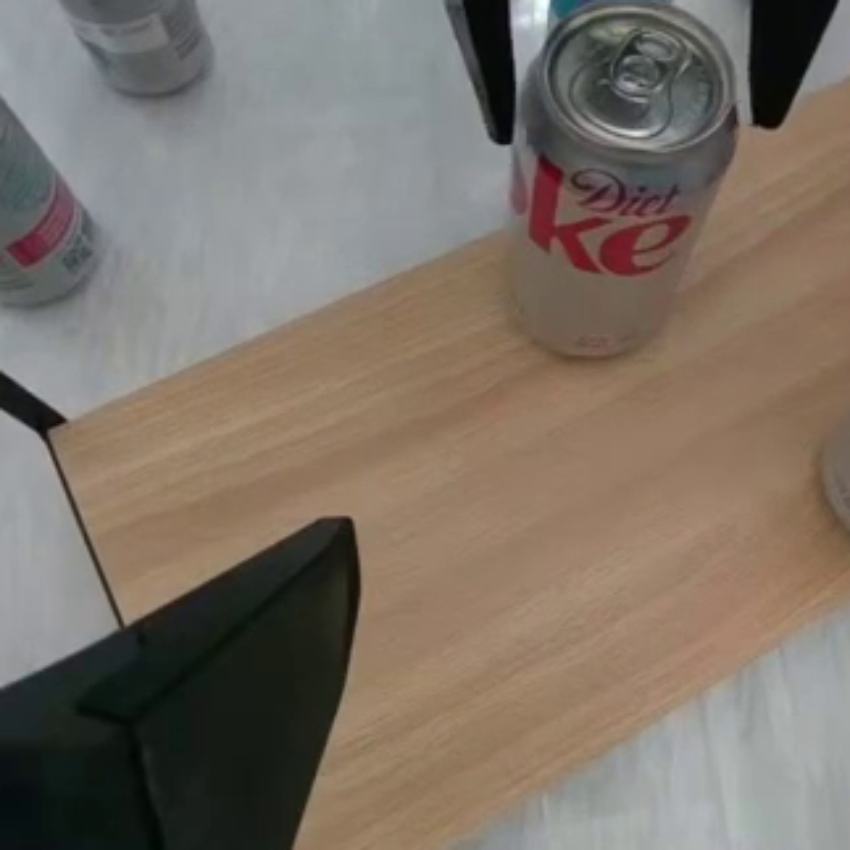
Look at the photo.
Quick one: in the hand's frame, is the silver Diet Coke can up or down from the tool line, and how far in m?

0.038 metres up relative to the gripper axis.

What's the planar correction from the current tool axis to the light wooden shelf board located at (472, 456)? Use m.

You'd move 0.039 metres left and 0.064 metres down.

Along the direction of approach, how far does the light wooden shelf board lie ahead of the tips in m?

Looks like 0.196 metres.

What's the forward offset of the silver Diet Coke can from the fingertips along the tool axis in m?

Roughly 0.149 metres.

